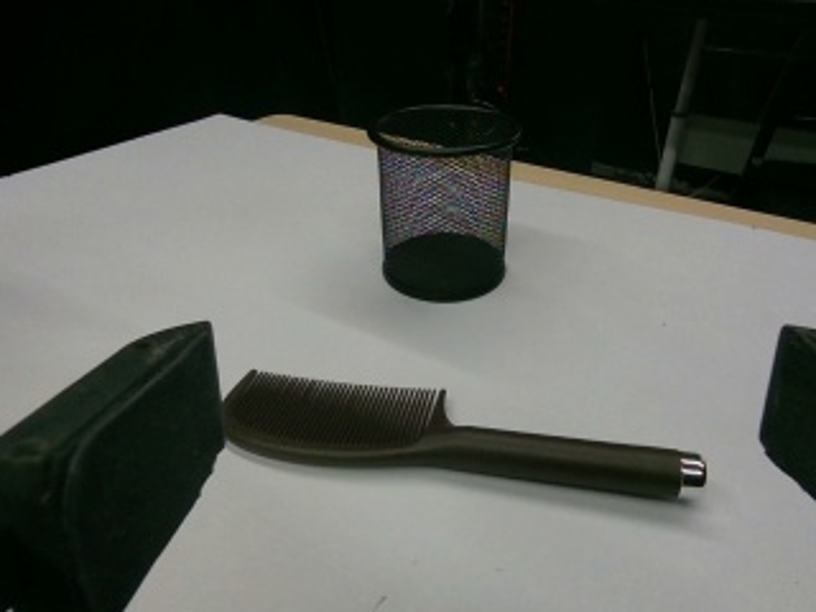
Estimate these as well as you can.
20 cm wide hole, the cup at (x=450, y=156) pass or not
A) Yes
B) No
A
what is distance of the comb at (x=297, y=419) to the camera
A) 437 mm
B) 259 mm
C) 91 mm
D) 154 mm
B
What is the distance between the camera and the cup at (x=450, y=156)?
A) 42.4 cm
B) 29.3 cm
B
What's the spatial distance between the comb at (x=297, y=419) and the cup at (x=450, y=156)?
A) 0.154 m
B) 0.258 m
A
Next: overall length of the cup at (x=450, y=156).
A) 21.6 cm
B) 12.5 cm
B
